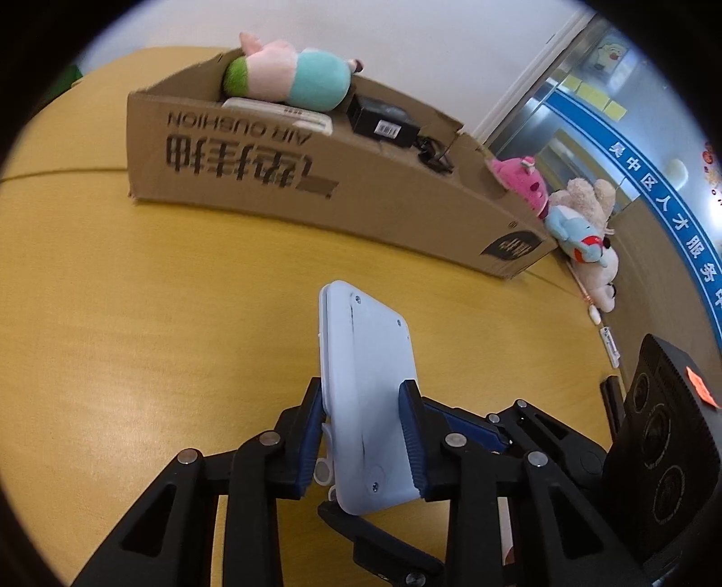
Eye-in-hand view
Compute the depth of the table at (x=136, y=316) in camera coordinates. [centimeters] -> 12.9 centimeters
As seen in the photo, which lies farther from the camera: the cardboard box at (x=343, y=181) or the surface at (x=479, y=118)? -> the surface at (x=479, y=118)
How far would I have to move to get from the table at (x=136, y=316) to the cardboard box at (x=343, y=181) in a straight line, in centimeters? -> 16.9 centimeters
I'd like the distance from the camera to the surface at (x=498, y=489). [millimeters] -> 63 millimeters
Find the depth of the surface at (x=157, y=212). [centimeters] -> 16.7 centimeters
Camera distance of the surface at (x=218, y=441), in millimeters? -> 122 millimeters
